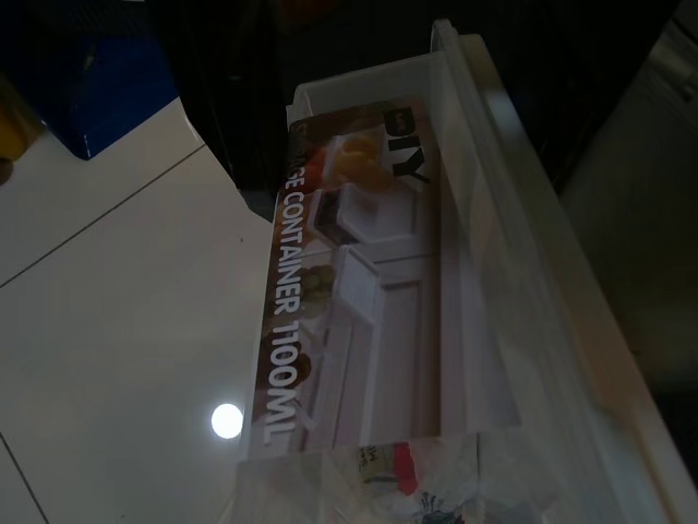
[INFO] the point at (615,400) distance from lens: 7cm
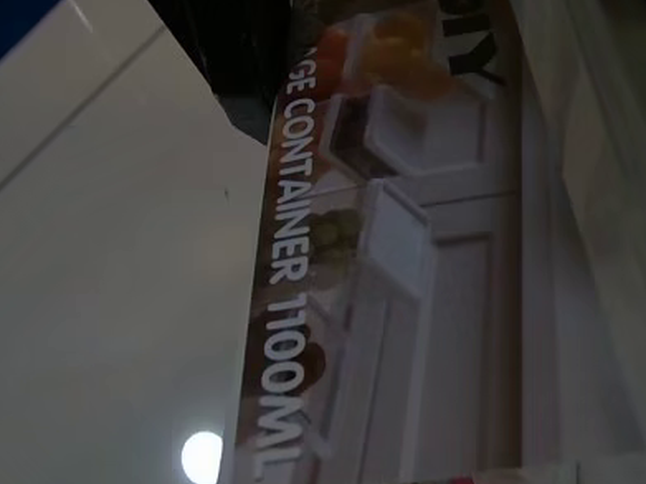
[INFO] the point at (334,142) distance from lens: 9cm
